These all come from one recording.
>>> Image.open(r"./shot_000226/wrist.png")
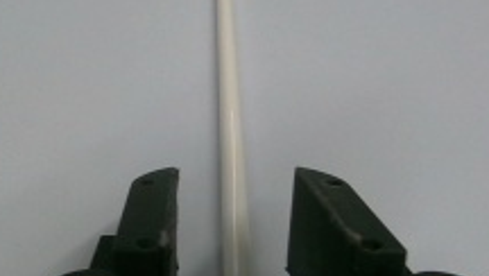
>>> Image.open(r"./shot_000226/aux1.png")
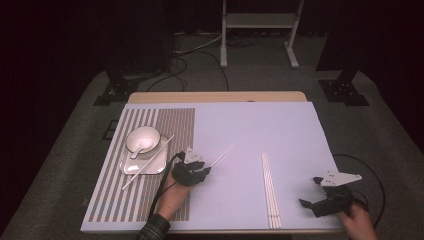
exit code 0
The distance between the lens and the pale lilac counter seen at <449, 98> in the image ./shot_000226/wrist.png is 16.1 cm.
